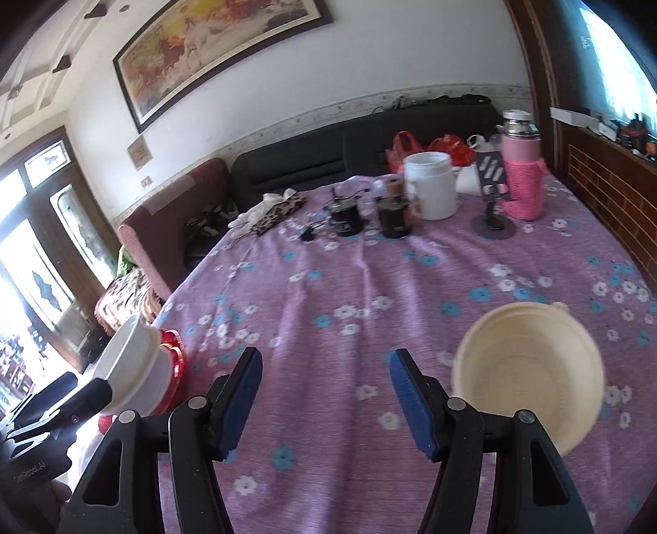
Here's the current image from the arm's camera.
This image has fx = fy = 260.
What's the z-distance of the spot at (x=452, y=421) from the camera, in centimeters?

~6.3 cm

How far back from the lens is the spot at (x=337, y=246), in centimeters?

~45.0 cm

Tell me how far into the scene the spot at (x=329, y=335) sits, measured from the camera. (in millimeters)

~298 mm

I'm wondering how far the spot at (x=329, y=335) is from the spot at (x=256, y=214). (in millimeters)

~437 mm

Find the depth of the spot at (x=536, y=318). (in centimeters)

~17.9 cm

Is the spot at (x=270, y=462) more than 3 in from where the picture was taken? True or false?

True

